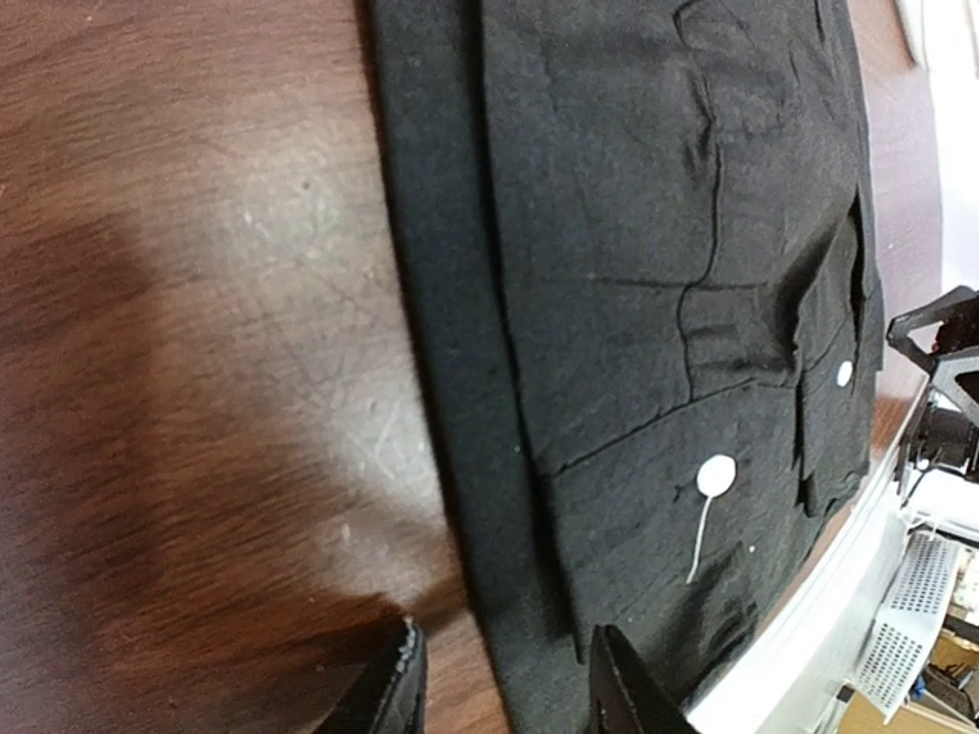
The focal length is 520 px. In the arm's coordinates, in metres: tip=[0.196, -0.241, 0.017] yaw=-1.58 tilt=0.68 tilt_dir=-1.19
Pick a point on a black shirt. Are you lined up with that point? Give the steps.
Black shirt: pixel (658, 230)
Where the gripper would land if lowered vertically: (474, 621)
Gap right in the picture ≈ 0.040 m
Gap up in the picture ≈ 0.082 m
Picture right, in the arm's axes = (cos(yaw), sin(yaw)) = (cos(-1.58), sin(-1.58)) = (-0.009, -1.000)
Picture up, in the arm's axes = (-sin(yaw), cos(yaw)) = (1.000, -0.009)
Move = gap right × picture right + gap up × picture up = 0.040 × (-0.009, -1.000) + 0.082 × (1.000, -0.009) = (0.082, -0.041) m
Target = tip + move = (0.196, -0.241) + (0.082, -0.041) = (0.278, -0.282) m
Length of the move = √(0.082² + (-0.041)²) = 0.092 m
Lined up (within 0.02 m)? 0.092 ≥ 0.02, so no
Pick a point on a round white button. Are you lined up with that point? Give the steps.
Round white button: pixel (715, 474)
Where the gripper would land if lowered vertically: (474, 621)
Gap right in the picture ≈ 0.070 m
Gap up in the picture ≈ 0.021 m
Picture right, in the arm's axes = (cos(yaw), sin(yaw)) = (cos(-1.58), sin(-1.58)) = (-0.009, -1.000)
Picture up, in the arm's axes = (-sin(yaw), cos(yaw)) = (1.000, -0.009)
Move = gap right × picture right + gap up × picture up = 0.070 × (-0.009, -1.000) + 0.021 × (1.000, -0.009) = (0.020, -0.070) m
Target = tip + move = (0.196, -0.241) + (0.020, -0.070) = (0.216, -0.311) m
Length of the move = √(0.020² + (-0.070)²) = 0.073 m
Lined up (within 0.02 m)? 0.073 ≥ 0.02, so no
